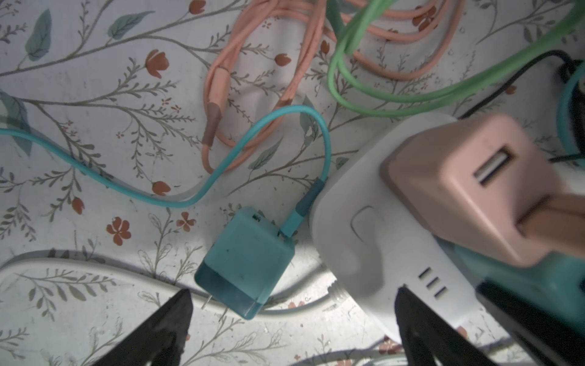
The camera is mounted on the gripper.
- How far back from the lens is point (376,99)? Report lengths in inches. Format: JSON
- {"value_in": 5.2}
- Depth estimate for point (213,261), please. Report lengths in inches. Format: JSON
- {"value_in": 4.4}
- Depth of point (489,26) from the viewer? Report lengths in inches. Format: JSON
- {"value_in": 5.1}
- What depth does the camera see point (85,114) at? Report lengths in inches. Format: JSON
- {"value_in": 5.3}
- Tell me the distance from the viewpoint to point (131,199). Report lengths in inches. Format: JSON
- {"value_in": 5.4}
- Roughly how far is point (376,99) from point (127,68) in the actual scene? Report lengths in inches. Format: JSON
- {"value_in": 6.3}
